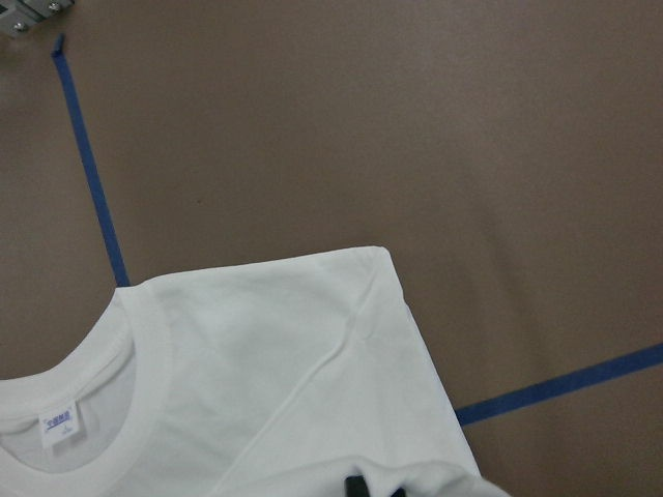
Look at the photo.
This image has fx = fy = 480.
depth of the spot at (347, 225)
I'd estimate 308 mm.
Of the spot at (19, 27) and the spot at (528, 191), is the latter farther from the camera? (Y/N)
N.
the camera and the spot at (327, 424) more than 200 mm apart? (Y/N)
Y.
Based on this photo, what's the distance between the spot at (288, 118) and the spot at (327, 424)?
200 mm or so.
